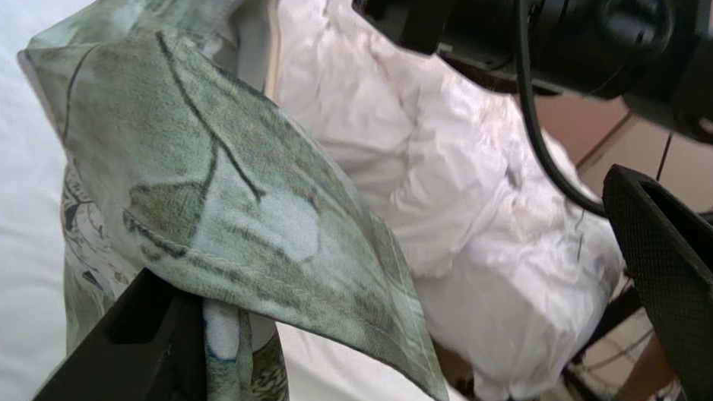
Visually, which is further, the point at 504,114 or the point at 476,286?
the point at 504,114

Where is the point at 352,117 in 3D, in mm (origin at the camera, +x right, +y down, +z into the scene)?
(-9, -200, 1204)

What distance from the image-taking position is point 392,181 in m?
1.18

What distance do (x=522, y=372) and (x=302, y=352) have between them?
744mm

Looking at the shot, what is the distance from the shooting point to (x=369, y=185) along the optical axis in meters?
1.22

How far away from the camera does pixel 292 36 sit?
1252mm

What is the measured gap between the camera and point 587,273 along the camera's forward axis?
1.22 metres

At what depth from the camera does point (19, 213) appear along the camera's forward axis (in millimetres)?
510

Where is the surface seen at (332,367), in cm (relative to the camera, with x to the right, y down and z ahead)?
(-2.7, 18.9, 55.6)

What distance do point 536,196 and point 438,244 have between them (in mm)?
362

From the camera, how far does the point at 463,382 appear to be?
4.589 feet

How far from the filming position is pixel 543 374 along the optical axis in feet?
3.62

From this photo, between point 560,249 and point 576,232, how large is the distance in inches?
8.75

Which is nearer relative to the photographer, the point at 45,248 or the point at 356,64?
the point at 45,248

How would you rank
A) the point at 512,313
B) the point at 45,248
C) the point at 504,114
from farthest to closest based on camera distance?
the point at 504,114
the point at 512,313
the point at 45,248

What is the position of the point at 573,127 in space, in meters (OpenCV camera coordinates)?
(1.123, -0.375, 2.503)

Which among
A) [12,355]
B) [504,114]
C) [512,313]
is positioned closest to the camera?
[12,355]

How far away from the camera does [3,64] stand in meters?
0.65

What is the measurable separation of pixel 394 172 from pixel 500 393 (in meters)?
0.59

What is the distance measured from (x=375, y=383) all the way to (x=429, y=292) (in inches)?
23.76

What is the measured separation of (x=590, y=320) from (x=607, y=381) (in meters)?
0.91

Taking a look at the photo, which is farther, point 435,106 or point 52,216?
point 435,106

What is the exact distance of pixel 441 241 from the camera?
1084 mm
